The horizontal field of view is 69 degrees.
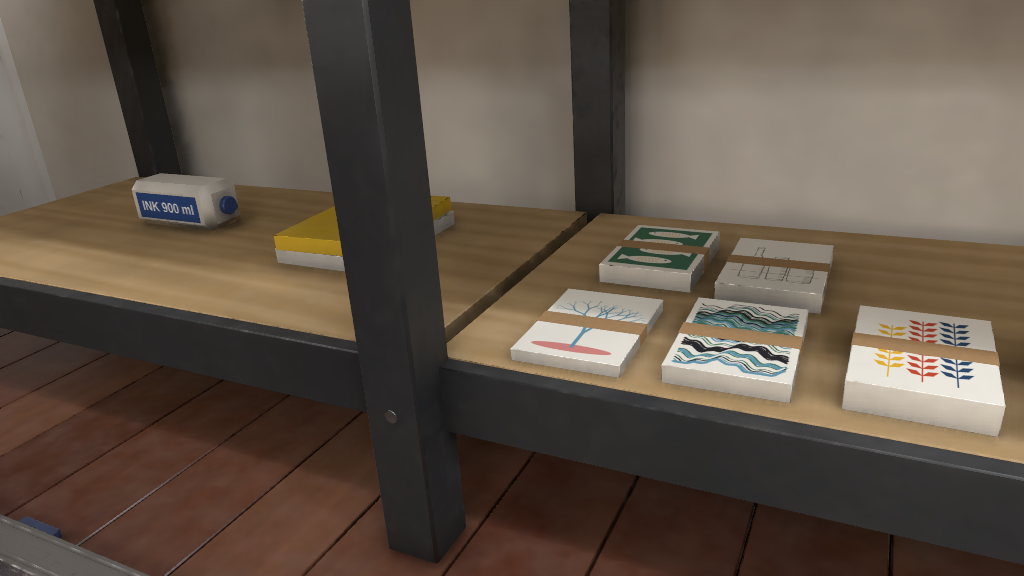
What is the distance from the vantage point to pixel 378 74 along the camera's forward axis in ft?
1.814

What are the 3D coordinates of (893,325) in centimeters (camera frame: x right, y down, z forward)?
(33.2, 3.3, 64.7)

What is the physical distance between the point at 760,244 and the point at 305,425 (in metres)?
0.618

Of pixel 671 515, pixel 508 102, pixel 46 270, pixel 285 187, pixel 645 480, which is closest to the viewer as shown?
pixel 671 515

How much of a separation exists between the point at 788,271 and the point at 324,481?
570 millimetres

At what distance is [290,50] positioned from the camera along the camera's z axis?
4.405 ft

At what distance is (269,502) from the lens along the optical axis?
836 millimetres

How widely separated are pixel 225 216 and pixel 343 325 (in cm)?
46.2

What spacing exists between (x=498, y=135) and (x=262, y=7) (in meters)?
0.508

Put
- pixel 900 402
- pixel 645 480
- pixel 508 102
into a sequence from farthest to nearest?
pixel 508 102 > pixel 645 480 > pixel 900 402

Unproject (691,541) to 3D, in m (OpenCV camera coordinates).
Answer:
(0.178, 0.251, 0.738)

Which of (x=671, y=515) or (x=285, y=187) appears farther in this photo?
(x=285, y=187)

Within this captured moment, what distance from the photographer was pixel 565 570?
712mm

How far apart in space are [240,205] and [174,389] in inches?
13.19

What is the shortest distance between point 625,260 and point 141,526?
0.608 m

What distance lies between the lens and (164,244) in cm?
108.3

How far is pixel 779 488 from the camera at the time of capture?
57.4 cm

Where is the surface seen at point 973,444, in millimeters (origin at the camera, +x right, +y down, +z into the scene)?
(328, 111, 528)

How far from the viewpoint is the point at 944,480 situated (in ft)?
1.689

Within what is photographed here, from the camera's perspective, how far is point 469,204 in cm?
117.7

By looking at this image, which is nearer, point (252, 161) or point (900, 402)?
point (900, 402)

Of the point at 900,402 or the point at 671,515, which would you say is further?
the point at 671,515

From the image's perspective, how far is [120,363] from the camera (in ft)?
3.883
